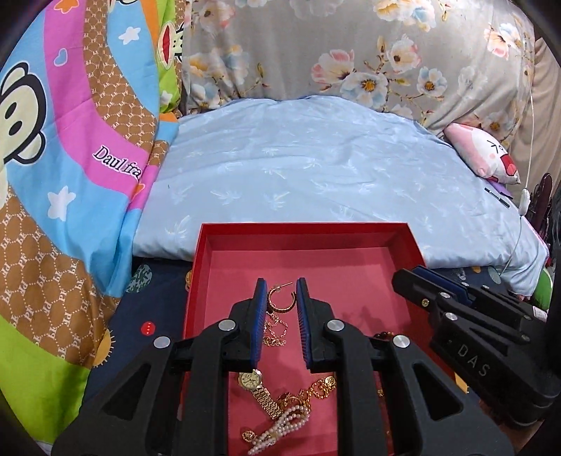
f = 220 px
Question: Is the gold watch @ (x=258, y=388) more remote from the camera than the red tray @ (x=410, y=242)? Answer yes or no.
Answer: No

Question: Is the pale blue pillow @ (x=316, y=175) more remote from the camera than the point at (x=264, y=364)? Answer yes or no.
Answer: Yes

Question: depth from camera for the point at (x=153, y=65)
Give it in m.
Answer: The depth is 0.382 m.

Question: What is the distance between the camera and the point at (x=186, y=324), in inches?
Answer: Approximately 5.9 in.

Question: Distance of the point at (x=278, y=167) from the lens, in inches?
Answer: Approximately 16.0 in.

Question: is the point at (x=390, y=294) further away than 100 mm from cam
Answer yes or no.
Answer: Yes

